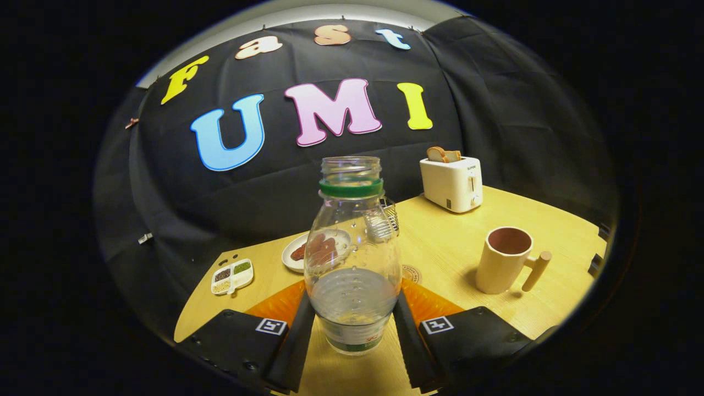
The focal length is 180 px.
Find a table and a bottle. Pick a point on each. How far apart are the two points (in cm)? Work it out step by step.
Table: pixel (456, 242), depth ~ 36.7 cm
Bottle: pixel (352, 258), depth ~ 9.1 cm
Offset across the image ~ 24.4 cm
Depth offset = 36.7 - 9.1 = 27.6 cm
Total distance = sqrt(offset across the image**2 + depth offset**2) = sqrt(24.4**2 + 27.6**2) = 36.8 cm
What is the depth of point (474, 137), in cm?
88.0
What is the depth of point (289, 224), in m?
0.653
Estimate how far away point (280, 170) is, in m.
0.600
